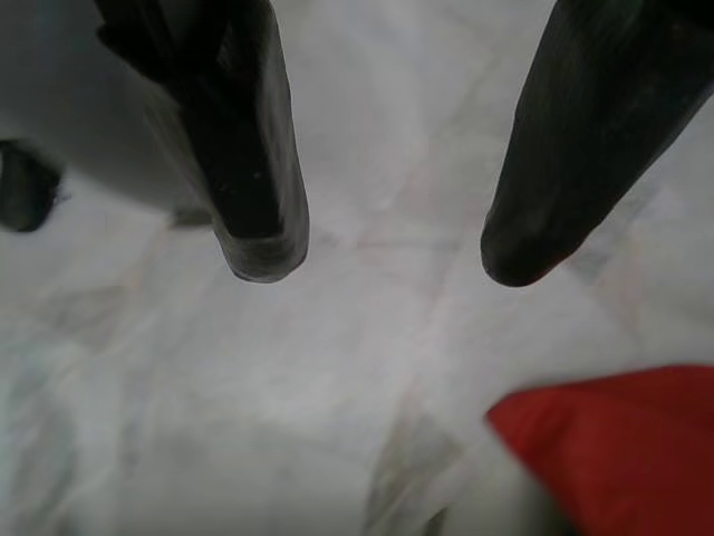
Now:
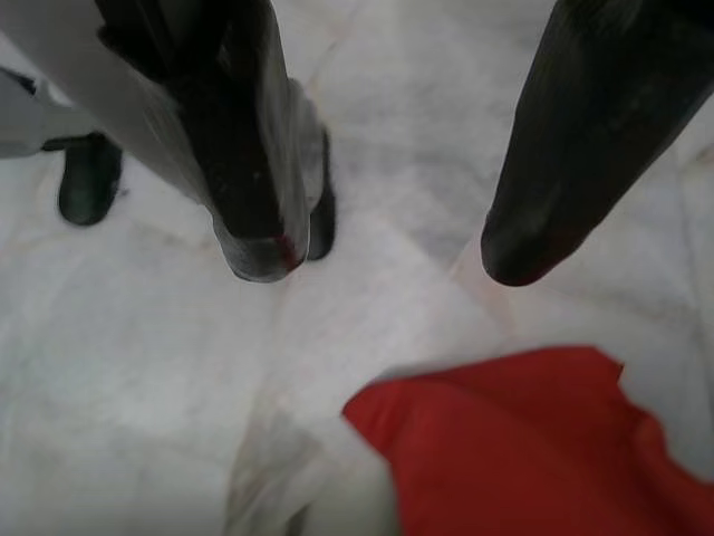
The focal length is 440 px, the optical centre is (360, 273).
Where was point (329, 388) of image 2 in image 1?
[472, 393]
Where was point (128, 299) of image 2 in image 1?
[282, 296]
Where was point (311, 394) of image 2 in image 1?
[455, 399]
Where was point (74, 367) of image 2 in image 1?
[222, 362]
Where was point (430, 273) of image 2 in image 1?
[573, 288]
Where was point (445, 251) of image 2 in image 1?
[588, 268]
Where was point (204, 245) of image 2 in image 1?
[362, 247]
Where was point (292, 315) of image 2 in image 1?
[443, 321]
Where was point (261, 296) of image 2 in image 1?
[414, 301]
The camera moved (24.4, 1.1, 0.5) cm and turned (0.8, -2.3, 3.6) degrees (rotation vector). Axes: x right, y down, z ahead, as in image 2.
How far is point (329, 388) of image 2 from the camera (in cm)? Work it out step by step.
Same point in image 1: (472, 393)
Lens distortion: small
Without the rotation = (472, 393) rotated by (-0.8, 2.3, -3.6) degrees = (499, 393)
Parallax in x = 499 − 329 = 170 px
Pixels from centre = 499 − 360 = 139 px
Depth = (focal length × move right − pixels from centre × move ahead) / parallax = (440 × 24.4 − 139 × 0.5) / 170 = (10736 − 69.5) / 170 = 10666.5 / 170 = 62.7 cm
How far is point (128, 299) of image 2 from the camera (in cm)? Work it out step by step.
Same point in image 1: (282, 296)
Lens distortion: small
Without the rotation = (282, 296) rotated by (-0.8, 2.3, -3.6) degrees = (302, 306)
Parallax in x = 302 − 128 = 174 px
Pixels from centre = 302 − 360 = -58 px
Depth = (focal length × move right − pixels from centre × move ahead) / parallax = (440 × 24.4 − (-58) × 0.5) / 174 = (10736 − (-29)) / 174 = 10765 / 174 = 61.9 cm
